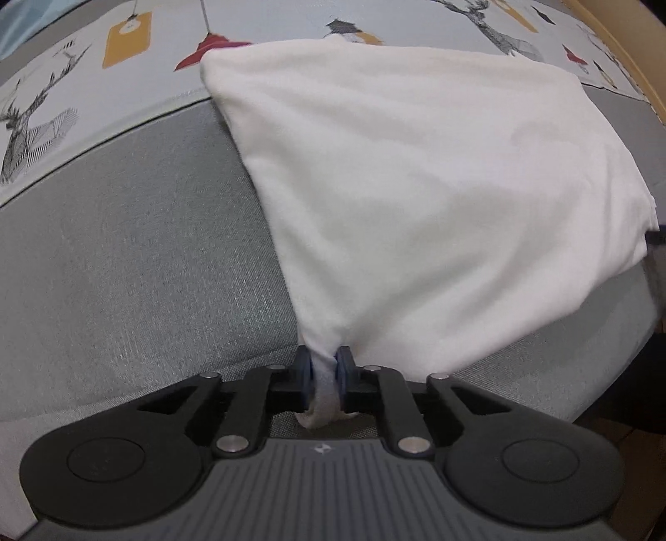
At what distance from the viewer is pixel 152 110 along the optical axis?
0.638 ft

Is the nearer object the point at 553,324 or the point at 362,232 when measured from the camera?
the point at 362,232

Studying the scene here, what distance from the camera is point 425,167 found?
0.533ft

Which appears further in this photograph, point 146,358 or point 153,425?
point 146,358

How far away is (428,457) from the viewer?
5.6 cm

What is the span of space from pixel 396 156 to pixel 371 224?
4.5cm

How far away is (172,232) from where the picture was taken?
0.174m

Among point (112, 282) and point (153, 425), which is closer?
point (153, 425)

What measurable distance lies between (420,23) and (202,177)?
0.311m

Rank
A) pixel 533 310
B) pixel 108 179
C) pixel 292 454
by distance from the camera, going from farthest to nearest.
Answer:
pixel 108 179 > pixel 533 310 > pixel 292 454

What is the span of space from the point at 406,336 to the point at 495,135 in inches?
6.25

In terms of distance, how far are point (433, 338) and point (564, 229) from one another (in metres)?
0.130

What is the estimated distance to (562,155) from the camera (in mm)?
190

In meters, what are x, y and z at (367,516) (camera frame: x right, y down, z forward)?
(0.007, 0.040, 0.041)

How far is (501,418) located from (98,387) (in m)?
0.208

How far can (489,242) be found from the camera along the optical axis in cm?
15.8

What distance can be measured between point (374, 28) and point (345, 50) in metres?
0.121

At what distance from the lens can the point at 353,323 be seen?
0.156 metres

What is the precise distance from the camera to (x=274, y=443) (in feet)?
0.199

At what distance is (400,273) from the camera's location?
0.511 ft

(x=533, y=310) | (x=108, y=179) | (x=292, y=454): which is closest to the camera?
(x=292, y=454)

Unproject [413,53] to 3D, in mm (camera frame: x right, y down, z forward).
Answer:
(73, -190, 201)

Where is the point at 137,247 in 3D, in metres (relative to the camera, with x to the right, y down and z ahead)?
(-0.119, -0.020, 0.170)
